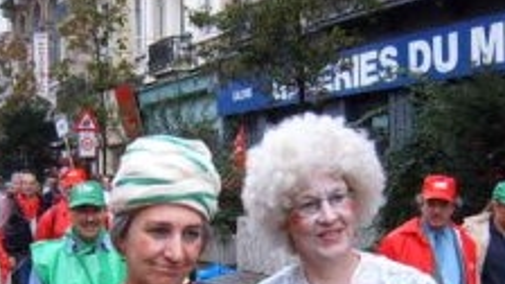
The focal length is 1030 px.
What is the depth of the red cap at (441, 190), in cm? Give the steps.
Opposite edges: (421, 188), (457, 188)
True size ≈ 20.0 cm
Size in the image = 457 - 421 = 36 px
Depth = focal length × true size / size in the image = 1030 × 20.0 / 36 = 572.2 cm
